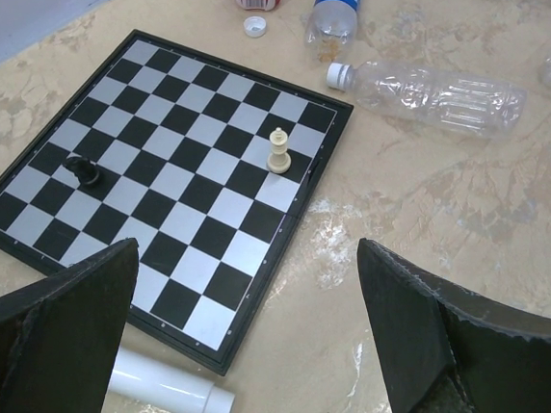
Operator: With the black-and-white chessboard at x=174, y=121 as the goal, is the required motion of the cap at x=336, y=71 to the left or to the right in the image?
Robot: left
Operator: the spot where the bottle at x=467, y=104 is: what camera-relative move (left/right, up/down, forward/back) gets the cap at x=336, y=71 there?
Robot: right 129 mm, down 52 mm and back 59 mm
